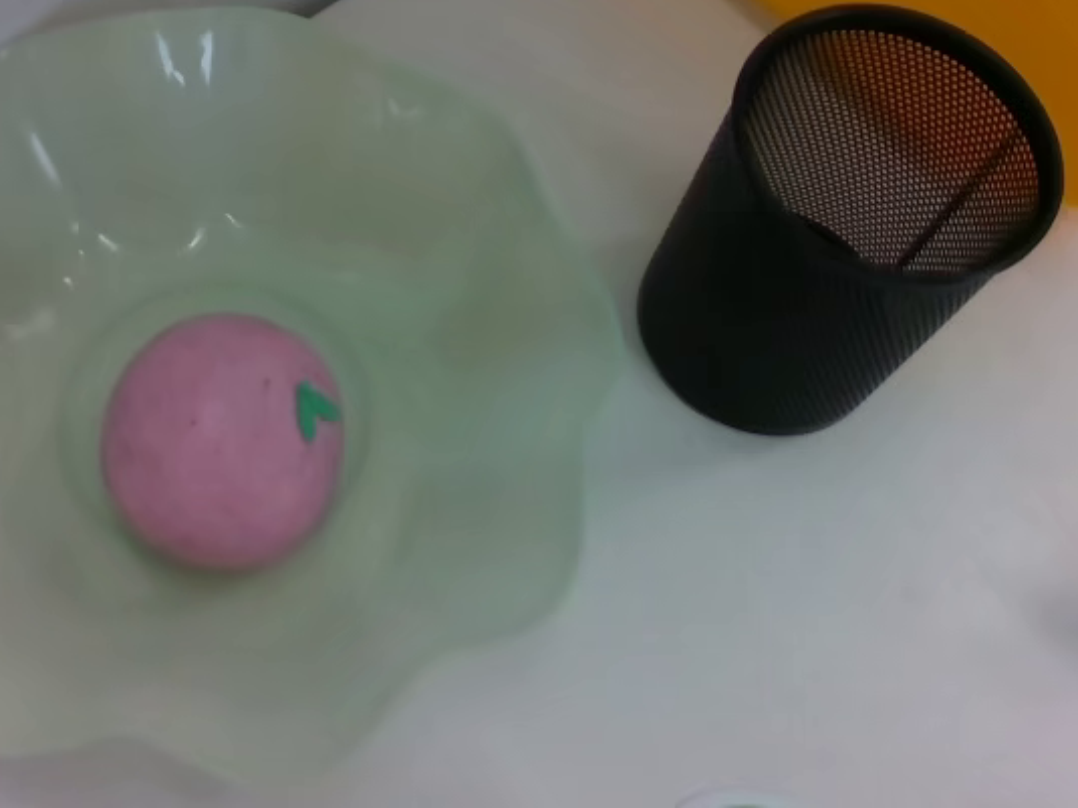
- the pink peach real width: 0.06m.
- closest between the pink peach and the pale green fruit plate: The pink peach.
